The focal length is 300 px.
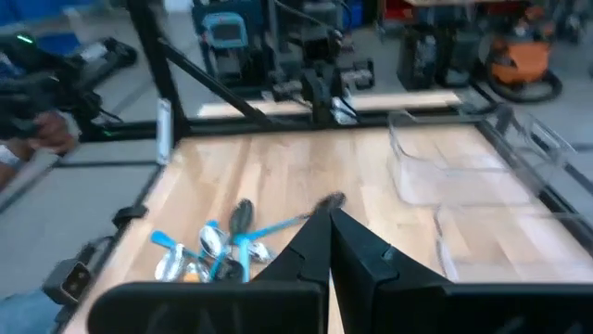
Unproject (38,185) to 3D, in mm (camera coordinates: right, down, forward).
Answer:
(-1757, 115, 2019)

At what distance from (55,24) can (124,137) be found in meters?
3.48

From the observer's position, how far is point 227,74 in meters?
2.70

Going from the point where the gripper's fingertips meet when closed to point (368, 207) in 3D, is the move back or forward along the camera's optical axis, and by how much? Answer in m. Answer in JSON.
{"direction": "forward", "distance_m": 0.416}

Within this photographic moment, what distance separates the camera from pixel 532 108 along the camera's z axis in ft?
7.62

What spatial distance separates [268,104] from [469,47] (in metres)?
2.45

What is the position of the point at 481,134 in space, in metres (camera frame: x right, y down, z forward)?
(0.415, -0.075, 0.674)

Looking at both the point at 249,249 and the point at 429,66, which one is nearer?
the point at 249,249

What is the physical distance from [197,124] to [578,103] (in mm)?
2909

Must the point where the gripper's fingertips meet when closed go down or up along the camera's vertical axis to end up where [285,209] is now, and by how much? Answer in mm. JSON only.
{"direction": "down", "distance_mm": 54}

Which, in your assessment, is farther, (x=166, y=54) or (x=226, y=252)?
(x=166, y=54)

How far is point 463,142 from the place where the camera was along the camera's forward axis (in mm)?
657

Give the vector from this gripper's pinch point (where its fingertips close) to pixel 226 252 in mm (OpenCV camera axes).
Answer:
(-118, 110, 347)

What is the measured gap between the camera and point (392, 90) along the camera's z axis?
8.835 ft

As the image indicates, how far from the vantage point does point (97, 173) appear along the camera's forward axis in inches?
81.55

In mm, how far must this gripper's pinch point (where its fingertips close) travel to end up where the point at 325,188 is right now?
462

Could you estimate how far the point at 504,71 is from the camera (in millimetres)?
2538

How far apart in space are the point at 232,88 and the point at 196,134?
2053 mm

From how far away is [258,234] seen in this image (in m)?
0.49

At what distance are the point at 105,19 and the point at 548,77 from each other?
15.690 ft

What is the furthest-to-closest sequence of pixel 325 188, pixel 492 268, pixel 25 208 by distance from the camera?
pixel 25 208, pixel 325 188, pixel 492 268

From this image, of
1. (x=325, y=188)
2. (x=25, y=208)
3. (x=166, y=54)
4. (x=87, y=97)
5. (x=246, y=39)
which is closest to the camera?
(x=325, y=188)

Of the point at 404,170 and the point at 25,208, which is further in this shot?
the point at 25,208

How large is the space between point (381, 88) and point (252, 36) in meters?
1.22

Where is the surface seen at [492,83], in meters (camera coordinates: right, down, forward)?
(1.695, -0.738, 2.591)

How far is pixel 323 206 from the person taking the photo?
0.51m

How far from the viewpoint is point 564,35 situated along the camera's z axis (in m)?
3.12
